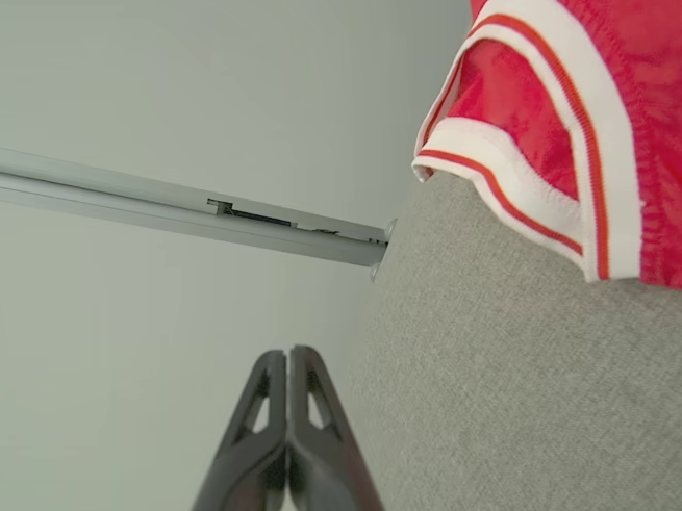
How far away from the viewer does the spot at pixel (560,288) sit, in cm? 21.8 cm
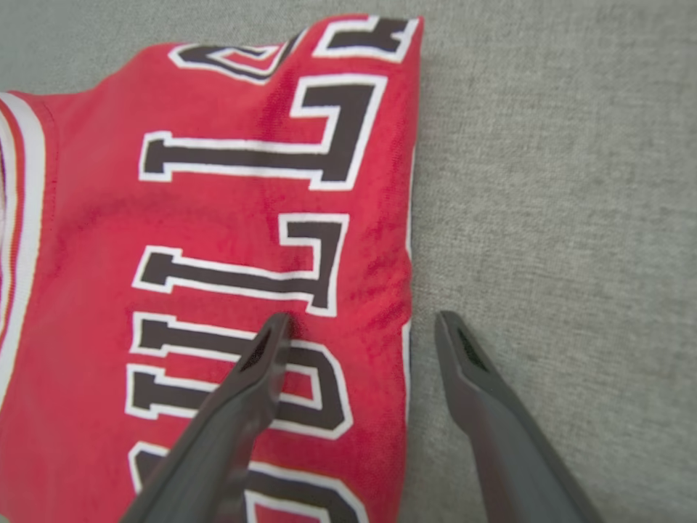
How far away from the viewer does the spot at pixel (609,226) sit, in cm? 8.5 cm
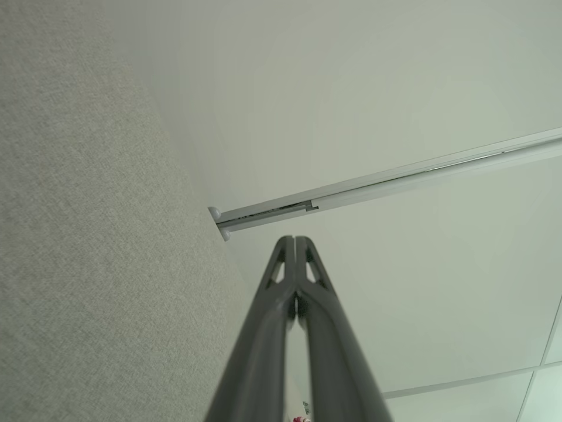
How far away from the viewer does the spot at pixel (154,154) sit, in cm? 31.6 cm
